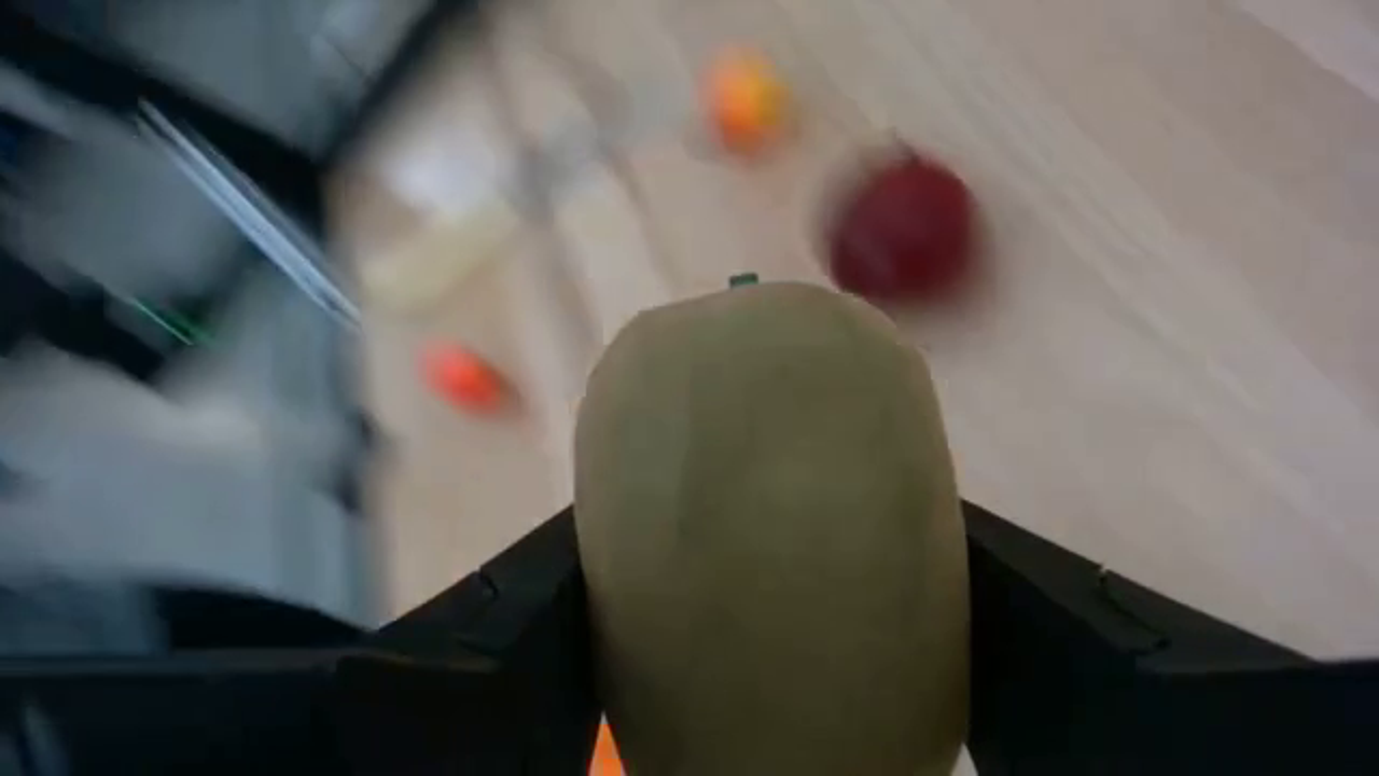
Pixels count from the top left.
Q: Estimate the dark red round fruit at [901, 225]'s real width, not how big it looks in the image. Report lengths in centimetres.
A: 3.9 centimetres.
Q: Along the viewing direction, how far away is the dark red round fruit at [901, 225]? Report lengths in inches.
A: 7.7 inches.
